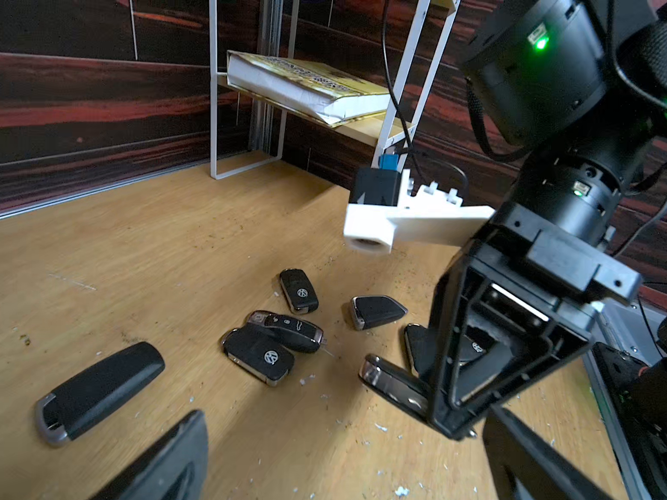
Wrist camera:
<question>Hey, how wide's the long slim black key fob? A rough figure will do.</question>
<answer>4 cm.</answer>
